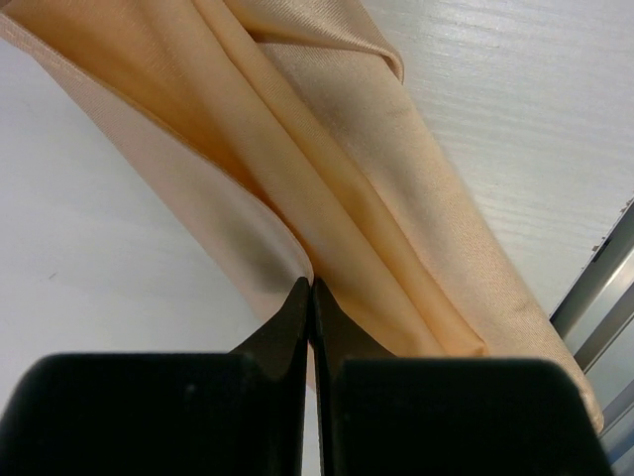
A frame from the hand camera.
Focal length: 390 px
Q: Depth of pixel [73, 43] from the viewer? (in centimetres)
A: approx. 12.0cm
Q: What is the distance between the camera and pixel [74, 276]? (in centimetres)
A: approx. 18.0cm
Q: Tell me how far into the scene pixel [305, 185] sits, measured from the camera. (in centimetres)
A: approx. 13.0cm
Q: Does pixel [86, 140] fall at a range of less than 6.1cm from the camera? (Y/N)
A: N
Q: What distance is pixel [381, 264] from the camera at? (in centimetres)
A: approx. 14.2cm
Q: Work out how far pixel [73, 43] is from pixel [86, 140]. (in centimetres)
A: approx. 3.5cm
